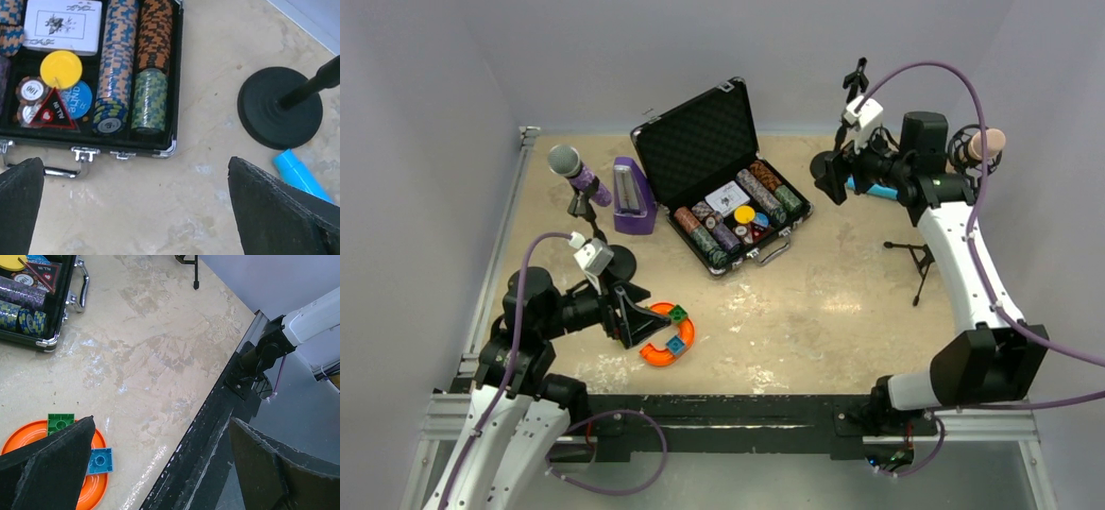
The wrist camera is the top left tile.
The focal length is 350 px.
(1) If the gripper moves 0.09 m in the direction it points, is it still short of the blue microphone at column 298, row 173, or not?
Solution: Yes.
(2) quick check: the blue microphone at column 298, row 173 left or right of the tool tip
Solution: right
